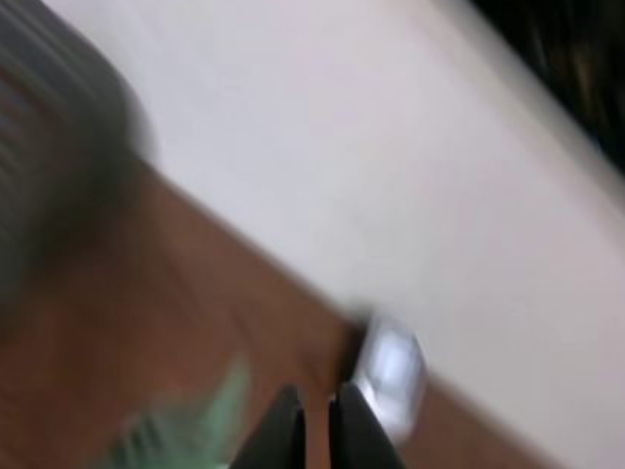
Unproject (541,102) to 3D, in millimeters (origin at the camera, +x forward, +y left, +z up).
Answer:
(457, -215, 123)

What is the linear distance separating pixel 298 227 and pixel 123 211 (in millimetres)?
206

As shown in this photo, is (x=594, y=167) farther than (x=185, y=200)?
No

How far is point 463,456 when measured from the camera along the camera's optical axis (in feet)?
2.43

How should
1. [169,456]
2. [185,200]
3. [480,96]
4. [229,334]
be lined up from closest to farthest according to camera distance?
[480,96], [169,456], [229,334], [185,200]

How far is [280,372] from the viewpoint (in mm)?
595

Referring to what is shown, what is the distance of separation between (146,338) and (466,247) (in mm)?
372

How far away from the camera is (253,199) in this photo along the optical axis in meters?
0.60

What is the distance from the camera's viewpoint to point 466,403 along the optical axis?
2.618 ft

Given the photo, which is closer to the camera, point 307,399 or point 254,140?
point 254,140

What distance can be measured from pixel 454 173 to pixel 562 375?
1.318 feet

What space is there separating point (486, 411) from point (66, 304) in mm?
678

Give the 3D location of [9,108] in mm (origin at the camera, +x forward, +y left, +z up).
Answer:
(465, 291, 120)

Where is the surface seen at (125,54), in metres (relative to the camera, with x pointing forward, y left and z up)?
(0.494, 0.190, 0.182)

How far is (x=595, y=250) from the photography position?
531 millimetres

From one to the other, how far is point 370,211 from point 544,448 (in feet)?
2.03

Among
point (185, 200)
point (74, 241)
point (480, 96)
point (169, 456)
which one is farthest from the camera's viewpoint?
point (185, 200)

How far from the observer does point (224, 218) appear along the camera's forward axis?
2.080ft

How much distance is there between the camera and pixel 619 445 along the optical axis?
807 millimetres

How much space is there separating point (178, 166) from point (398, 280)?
1.031 feet

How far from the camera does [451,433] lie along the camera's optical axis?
29.34 inches

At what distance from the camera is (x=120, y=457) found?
445 millimetres

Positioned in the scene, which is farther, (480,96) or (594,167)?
(594,167)
